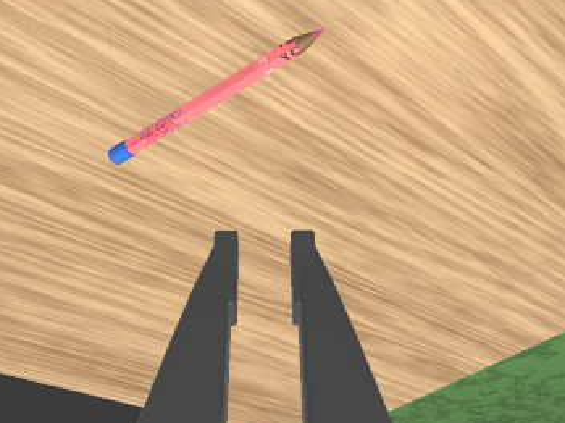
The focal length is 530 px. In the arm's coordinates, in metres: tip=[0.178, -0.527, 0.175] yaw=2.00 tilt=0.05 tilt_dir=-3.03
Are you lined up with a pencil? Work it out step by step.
Pencil: pixel (213, 96)
Where the gripper would land: (260, 78)
Gap right in the picture ≈ -0.019 m
Gap up in the picture ≈ -0.007 m
Picture right, in the arm's axes = (cos(yaw), sin(yaw)) = (cos(2.00), sin(2.00)) = (-0.416, 0.909)
Picture up, in the arm's axes = (-sin(yaw), cos(yaw)) = (-0.909, -0.416)
Move = gap right × picture right + gap up × picture up = -0.019 × (-0.416, 0.909) + (-0.007) × (-0.909, -0.416) = (0.014, -0.014) m
Goal = tip + move = (0.178, -0.527) + (0.014, -0.014) = (0.192, -0.541) m
Length of the move = √(0.014² + (-0.014)²) = 0.01980 m
Lined up (within 0.02 m)? 0.01980 < 0.02, so yes
